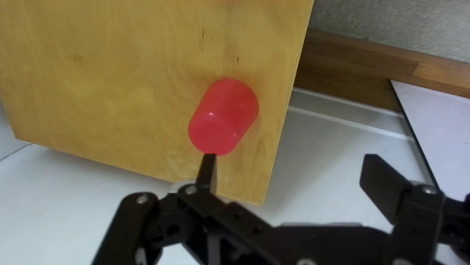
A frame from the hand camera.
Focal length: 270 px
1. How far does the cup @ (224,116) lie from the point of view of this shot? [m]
About 0.288 metres.
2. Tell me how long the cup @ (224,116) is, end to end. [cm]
Around 10.1 centimetres, longest side.
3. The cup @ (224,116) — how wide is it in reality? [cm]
Something like 6.5 centimetres.
